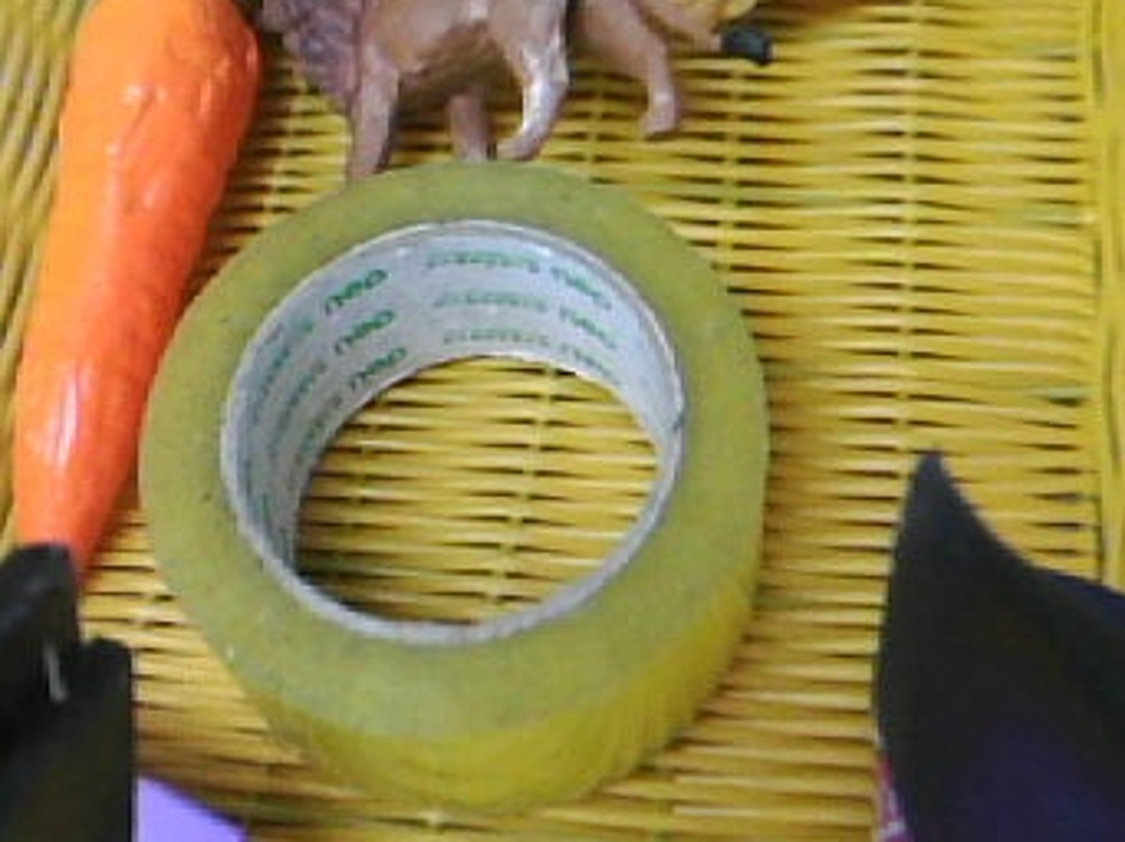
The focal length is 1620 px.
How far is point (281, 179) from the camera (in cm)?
37.4
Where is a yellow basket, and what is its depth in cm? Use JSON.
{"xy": [1050, 212], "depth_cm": 34.7}
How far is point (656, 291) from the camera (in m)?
0.295
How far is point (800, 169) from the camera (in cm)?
36.2
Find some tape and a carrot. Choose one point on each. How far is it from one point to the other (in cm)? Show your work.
Tape: pixel (511, 712), depth ≈ 25.5 cm
Carrot: pixel (159, 97), depth ≈ 34.4 cm
Difference in the image plane ≈ 12.5 cm
Depth difference = 34.4 - 25.5 = 8.9 cm
Straight-line distance = sqrt(difference in the image plane^2 + depth difference^2) = sqrt(12.5^2 + 8.9^2) = 15.3 cm
